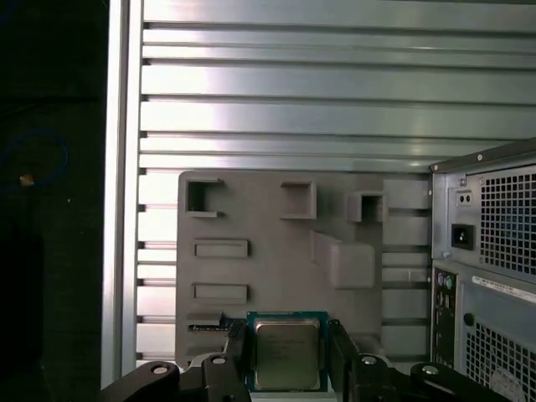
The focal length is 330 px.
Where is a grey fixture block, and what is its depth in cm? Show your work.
Location: (348, 263)
Edge pixels: (342, 241), (342, 288)
Size in the image = 288 − 241 = 47 px
Physical size ≈ 3.0 cm
Distance from the camera = focal length × physical size / size in the image = 330 × 3.0 / 47 = 21.1 cm
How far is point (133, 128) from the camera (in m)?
0.357
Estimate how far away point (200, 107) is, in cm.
35.8
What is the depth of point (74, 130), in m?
1.198
